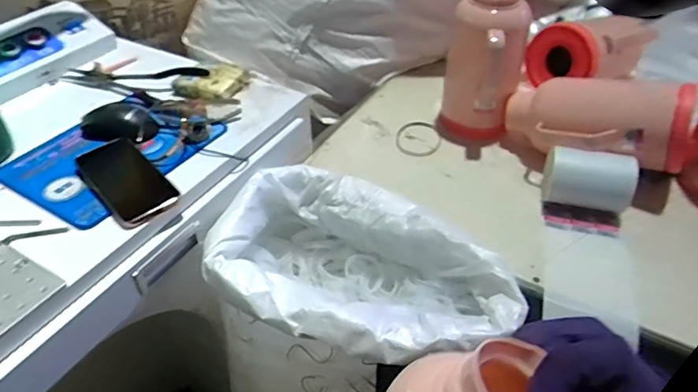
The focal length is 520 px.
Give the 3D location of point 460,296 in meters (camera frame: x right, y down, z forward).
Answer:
(0.157, 0.141, 0.728)

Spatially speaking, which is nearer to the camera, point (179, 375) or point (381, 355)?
point (381, 355)

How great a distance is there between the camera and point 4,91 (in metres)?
0.826

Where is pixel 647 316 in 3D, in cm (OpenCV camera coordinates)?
(37.1, 14.9, 64.2)

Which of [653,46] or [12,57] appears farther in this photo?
[653,46]

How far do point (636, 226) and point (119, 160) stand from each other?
28.76 inches

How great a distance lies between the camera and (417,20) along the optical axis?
105.2cm

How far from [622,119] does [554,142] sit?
21.0cm

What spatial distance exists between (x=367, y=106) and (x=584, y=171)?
41.6 cm

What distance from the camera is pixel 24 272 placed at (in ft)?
1.814

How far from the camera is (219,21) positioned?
1091mm

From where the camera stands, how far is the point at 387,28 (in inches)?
41.98

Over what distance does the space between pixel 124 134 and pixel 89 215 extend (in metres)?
0.144

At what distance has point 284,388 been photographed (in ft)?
2.245

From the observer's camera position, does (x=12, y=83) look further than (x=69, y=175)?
Yes

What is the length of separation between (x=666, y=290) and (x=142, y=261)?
2.182 ft

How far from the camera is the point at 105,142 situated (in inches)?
28.20

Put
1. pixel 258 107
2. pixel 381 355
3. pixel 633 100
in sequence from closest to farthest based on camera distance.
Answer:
pixel 381 355 → pixel 258 107 → pixel 633 100

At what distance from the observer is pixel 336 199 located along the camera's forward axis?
2.613 ft

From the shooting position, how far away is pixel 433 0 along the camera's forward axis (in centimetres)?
103.0

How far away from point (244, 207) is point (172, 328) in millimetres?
545

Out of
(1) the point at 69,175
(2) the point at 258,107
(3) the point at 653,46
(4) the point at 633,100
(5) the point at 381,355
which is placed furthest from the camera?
(3) the point at 653,46

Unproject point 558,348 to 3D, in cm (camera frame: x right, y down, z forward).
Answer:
(14.0, 10.2, 34.6)
